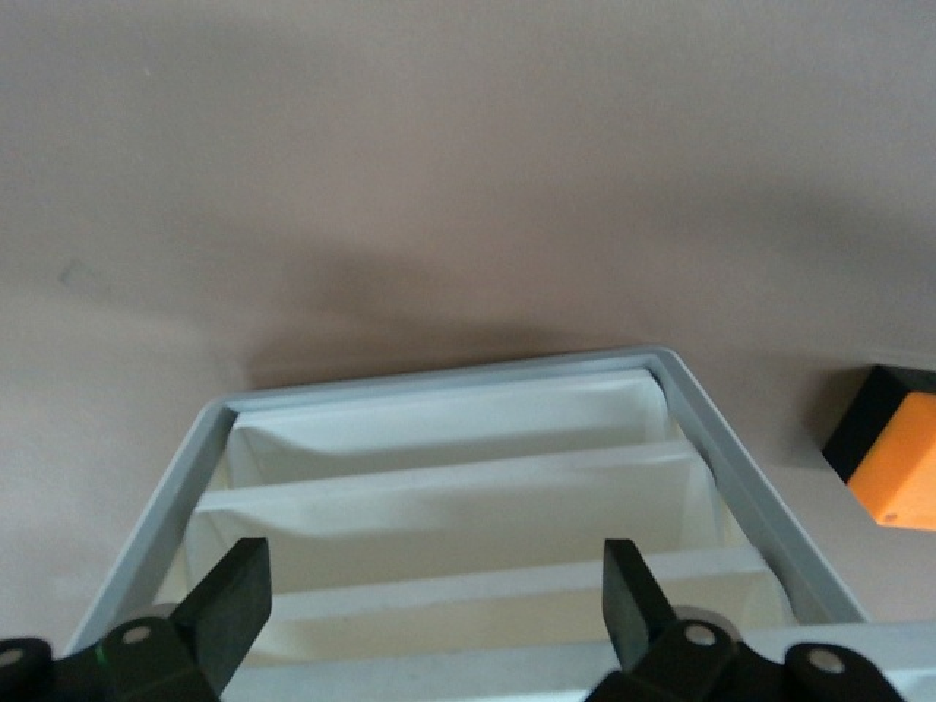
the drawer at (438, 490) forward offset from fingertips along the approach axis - 11.3 centimetres
